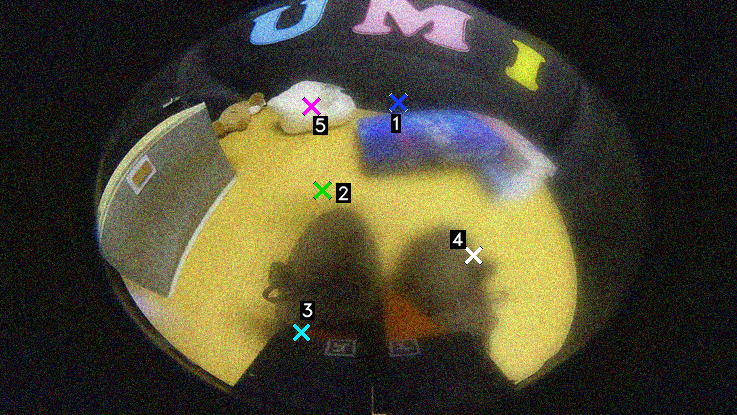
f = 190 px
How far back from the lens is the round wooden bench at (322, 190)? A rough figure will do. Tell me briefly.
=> Roughly 0.27 meters.
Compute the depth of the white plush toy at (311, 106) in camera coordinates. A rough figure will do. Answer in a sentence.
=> The white plush toy at (311, 106) sits about 0.30 meters away.
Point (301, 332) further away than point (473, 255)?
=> nope
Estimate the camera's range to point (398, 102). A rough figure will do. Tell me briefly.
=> 0.52 meters.
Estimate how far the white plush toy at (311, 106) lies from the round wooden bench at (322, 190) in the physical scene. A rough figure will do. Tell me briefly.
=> Just about 0.21 meters.
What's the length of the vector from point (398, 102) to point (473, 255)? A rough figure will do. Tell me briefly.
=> About 0.59 meters, straight-line.
